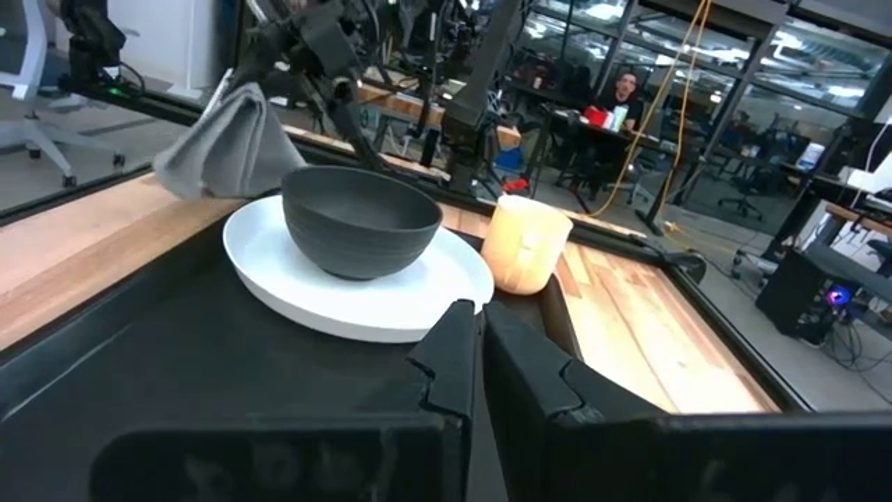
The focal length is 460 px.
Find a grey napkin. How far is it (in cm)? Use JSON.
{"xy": [233, 155], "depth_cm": 47.7}
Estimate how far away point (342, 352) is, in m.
0.345
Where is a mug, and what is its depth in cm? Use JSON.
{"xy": [531, 227], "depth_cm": 47.3}
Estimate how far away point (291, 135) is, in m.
0.774
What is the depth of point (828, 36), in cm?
420.4
